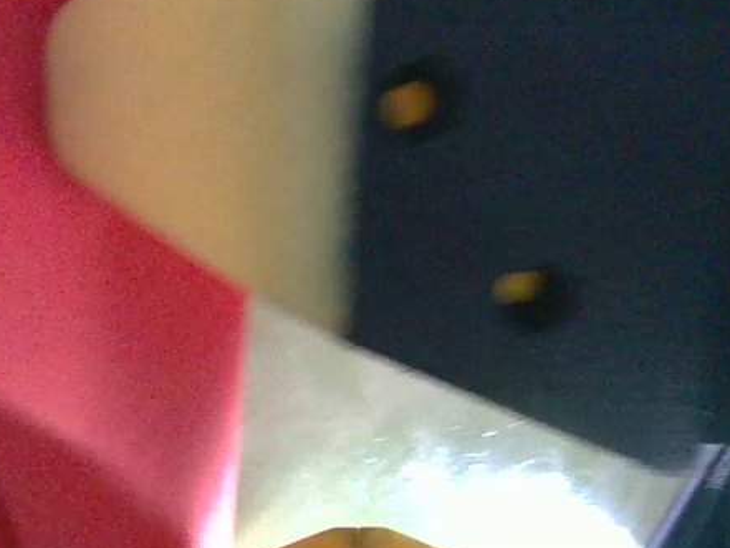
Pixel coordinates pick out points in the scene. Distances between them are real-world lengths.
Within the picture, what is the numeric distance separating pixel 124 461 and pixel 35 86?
0.045 m

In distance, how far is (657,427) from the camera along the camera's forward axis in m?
0.051

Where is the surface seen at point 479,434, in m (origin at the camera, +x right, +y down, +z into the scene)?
(0.026, 0.037, 0.147)

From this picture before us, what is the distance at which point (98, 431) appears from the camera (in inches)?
3.06

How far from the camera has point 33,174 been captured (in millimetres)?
68

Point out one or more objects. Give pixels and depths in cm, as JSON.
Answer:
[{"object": "paper", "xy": [70, 421], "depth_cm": 7.5}]

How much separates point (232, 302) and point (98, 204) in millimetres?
23

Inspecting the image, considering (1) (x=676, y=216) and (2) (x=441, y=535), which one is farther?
(2) (x=441, y=535)

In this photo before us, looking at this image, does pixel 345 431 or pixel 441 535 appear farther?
pixel 441 535

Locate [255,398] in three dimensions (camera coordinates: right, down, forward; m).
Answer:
(-0.016, 0.019, 0.096)

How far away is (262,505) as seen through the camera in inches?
3.95

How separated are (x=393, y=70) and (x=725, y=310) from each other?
0.099ft

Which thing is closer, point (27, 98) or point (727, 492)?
point (27, 98)

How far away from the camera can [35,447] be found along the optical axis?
0.237ft

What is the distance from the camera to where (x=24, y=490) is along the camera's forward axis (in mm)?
72

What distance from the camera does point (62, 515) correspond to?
0.076 meters

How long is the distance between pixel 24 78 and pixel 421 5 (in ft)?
0.146

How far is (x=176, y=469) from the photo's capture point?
87mm
